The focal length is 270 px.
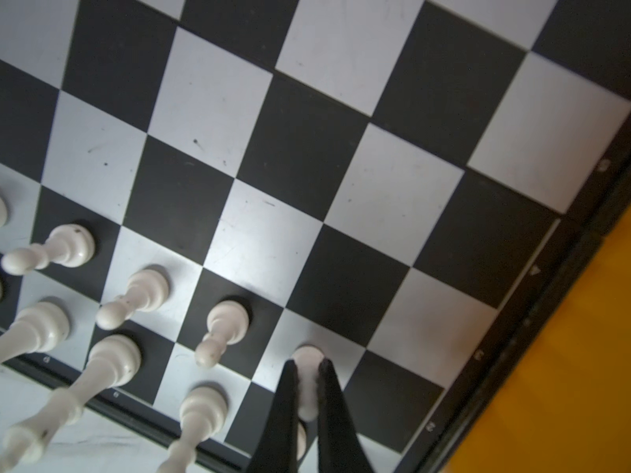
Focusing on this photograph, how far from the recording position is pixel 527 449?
0.296 ft

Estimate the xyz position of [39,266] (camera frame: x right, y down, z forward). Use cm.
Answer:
(-9.6, 1.0, 8.9)

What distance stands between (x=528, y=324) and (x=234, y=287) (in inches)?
4.32

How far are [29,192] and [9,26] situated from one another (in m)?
0.056

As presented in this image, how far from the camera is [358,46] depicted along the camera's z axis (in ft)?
0.274

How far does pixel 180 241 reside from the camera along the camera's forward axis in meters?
0.102

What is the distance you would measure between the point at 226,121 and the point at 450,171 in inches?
3.11

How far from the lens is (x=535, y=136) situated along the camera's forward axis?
87 millimetres

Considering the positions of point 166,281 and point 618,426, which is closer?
point 618,426

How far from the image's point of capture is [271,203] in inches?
3.79

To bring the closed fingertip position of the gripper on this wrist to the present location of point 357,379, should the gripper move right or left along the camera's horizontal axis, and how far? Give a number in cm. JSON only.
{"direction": "right", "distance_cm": 2.2}

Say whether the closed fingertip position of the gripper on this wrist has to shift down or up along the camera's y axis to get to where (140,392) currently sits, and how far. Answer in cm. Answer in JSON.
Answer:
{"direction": "down", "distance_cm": 2.0}

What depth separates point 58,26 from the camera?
8.7cm

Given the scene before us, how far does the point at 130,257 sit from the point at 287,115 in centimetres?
8.2

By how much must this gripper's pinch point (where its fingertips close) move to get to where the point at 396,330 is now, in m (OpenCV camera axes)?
(0.036, -0.012, 0.009)

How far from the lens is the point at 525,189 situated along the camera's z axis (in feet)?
0.298

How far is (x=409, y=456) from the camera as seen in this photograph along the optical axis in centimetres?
11.8

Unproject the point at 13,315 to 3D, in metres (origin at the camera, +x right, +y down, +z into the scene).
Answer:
(-0.137, 0.033, 0.116)

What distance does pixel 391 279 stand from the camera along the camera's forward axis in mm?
100

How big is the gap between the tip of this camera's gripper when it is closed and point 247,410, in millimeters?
42

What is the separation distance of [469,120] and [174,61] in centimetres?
10.1

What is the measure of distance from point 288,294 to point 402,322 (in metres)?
0.045

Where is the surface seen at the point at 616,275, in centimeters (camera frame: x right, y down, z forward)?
(9.3, 1.1, 8.6)

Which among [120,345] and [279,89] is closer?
[279,89]

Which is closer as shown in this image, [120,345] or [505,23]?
[505,23]
